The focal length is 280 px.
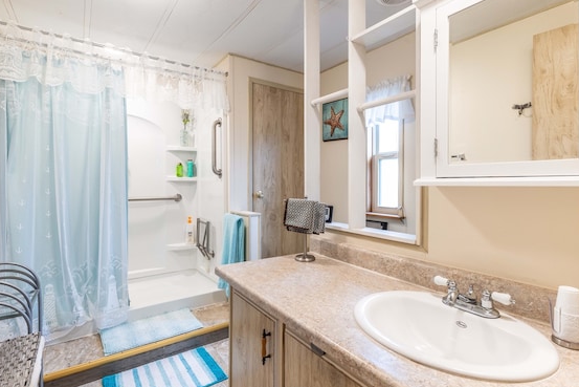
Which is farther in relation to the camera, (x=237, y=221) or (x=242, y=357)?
(x=237, y=221)

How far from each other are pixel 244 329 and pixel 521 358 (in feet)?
3.07

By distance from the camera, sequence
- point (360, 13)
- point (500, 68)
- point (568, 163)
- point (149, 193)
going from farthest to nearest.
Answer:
point (149, 193) > point (360, 13) > point (500, 68) > point (568, 163)

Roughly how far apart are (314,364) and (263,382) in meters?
0.38

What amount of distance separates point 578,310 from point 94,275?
260 centimetres

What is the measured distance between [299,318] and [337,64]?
7.69ft

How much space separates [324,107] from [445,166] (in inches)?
72.3

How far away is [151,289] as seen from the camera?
2827 mm

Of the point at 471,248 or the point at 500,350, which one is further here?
the point at 471,248

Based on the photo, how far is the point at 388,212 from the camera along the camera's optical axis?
7.15 feet

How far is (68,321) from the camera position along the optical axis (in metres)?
2.04

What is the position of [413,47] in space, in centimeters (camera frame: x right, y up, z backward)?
(86, 101, -193)

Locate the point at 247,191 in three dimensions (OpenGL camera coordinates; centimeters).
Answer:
(-37, 2, -256)

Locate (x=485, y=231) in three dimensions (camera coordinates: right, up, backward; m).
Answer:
(0.66, -0.13, -0.94)

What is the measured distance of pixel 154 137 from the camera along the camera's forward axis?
318 centimetres

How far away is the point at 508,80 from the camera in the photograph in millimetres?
853

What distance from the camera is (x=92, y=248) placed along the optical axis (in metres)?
2.14

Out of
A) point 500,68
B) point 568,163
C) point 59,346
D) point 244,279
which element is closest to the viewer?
point 568,163

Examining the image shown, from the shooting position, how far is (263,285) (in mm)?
1096

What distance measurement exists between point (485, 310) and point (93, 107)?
8.41ft

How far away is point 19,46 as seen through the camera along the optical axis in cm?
177

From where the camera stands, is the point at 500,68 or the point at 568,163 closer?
the point at 568,163

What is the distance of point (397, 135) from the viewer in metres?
2.13
